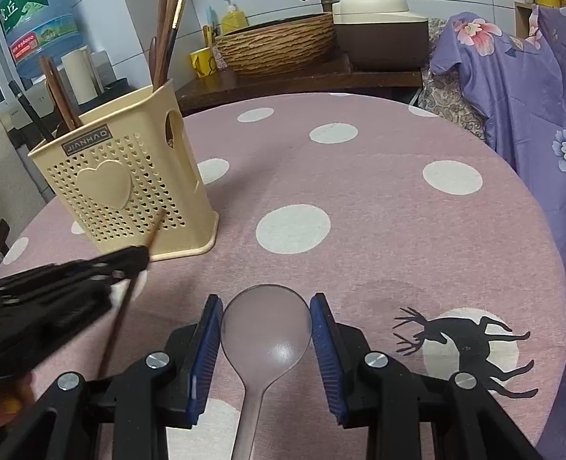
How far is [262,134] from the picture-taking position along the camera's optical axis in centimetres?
47.1

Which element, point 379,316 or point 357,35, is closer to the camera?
point 379,316

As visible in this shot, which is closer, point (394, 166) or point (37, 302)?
point (37, 302)

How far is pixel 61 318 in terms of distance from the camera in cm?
9.7

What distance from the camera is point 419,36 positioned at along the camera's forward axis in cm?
53.9

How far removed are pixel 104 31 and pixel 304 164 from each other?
925 mm

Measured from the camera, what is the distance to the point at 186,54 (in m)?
0.985

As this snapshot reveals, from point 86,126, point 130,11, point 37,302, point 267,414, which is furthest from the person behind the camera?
point 130,11

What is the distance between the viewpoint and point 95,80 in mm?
686

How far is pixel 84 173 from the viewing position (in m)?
0.218

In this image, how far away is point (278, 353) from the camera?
11.4cm

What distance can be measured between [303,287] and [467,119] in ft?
2.114

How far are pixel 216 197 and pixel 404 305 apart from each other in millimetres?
246

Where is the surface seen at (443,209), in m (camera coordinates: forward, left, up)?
(0.264, -0.154, 0.019)

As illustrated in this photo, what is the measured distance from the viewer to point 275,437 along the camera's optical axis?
152mm

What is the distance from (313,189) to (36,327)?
28.8 cm

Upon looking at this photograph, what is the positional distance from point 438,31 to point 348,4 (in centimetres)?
27.5

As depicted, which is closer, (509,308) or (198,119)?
(509,308)

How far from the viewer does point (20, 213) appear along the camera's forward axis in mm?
814

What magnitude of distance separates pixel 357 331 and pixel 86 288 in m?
0.115

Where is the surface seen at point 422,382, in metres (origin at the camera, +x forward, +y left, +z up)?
(0.073, -0.040, -0.043)

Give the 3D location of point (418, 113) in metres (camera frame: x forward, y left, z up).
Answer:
(0.429, -0.218, 0.183)

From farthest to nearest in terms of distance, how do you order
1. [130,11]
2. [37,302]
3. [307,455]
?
1. [130,11]
2. [307,455]
3. [37,302]
